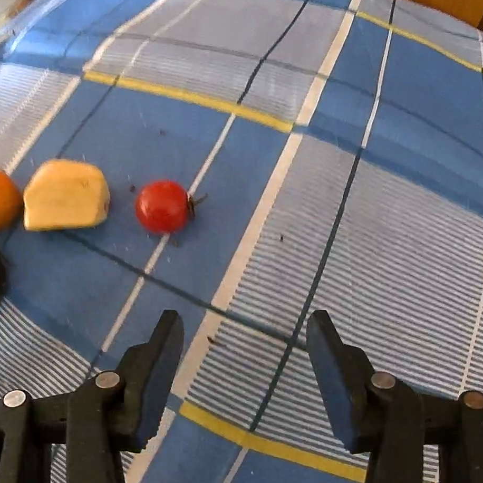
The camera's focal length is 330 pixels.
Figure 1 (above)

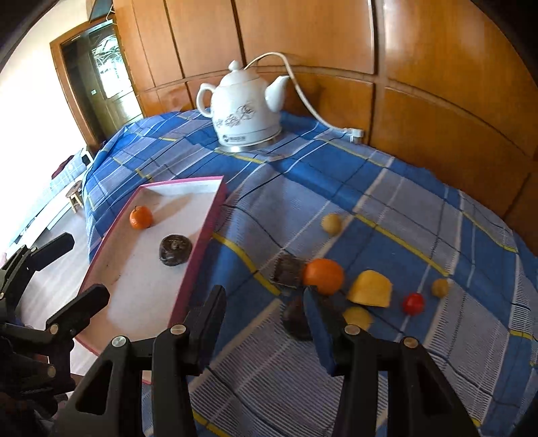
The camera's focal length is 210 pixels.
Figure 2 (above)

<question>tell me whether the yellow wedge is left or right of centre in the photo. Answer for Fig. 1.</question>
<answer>left</answer>
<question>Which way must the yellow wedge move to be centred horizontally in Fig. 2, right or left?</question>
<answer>left</answer>
